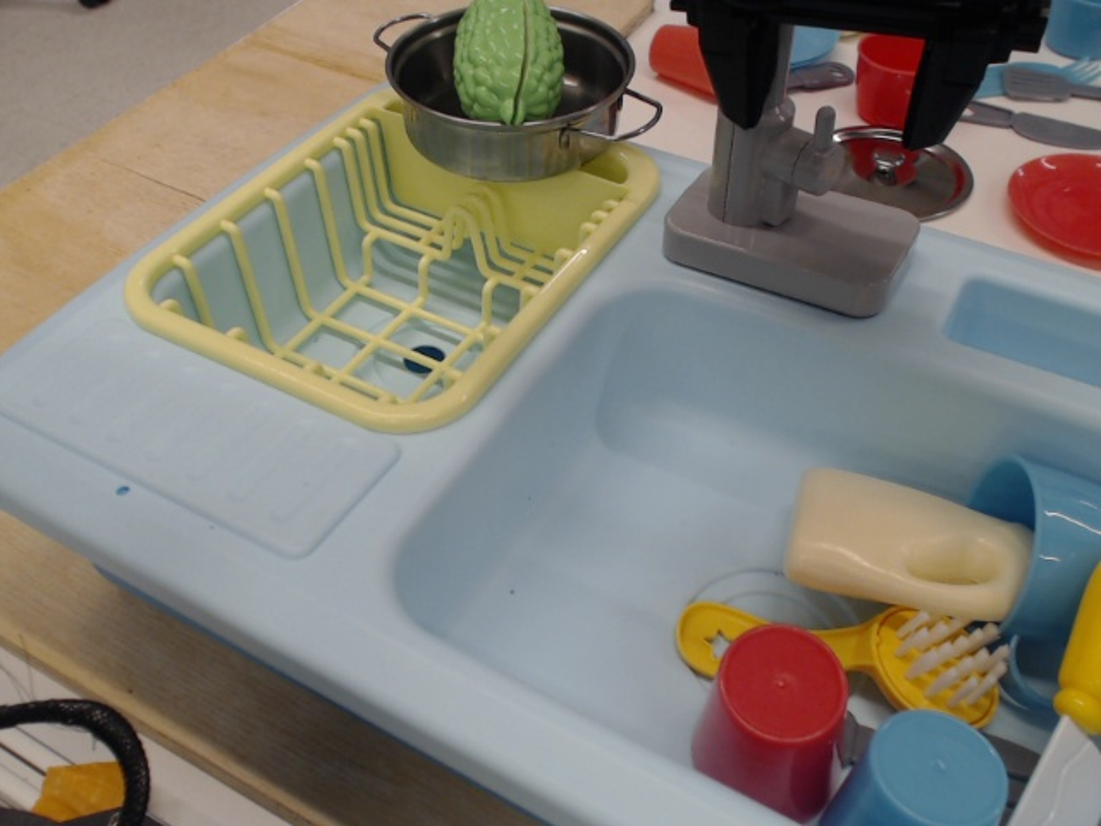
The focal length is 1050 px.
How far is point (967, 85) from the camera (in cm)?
27.9
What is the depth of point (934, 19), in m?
0.28
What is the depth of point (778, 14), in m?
0.29
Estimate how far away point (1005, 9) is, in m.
0.27
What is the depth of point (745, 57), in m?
0.30
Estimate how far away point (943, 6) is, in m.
0.28
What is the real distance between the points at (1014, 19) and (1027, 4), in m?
0.006
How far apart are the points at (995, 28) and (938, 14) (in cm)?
1.5
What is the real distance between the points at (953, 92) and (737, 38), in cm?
6.0
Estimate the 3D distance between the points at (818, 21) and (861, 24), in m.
0.01
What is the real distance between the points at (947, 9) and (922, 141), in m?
0.04
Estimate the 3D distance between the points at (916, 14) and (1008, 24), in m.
0.02
